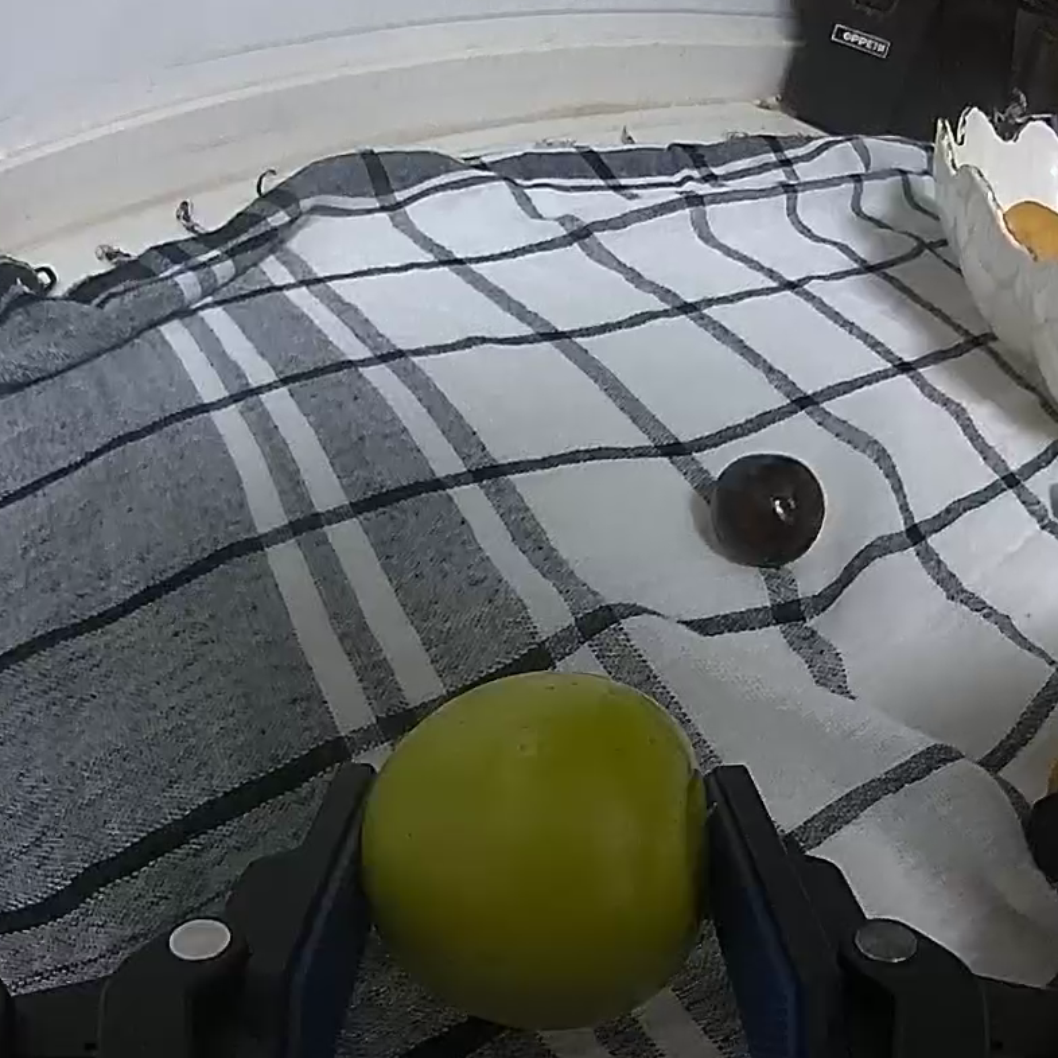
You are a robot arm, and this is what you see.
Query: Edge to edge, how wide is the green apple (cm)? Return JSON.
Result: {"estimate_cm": 4.1}
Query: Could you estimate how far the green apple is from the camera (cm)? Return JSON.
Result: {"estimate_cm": 8.7}
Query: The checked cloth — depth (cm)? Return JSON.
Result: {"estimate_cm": 22.7}
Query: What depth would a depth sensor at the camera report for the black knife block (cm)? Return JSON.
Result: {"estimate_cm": 39.6}
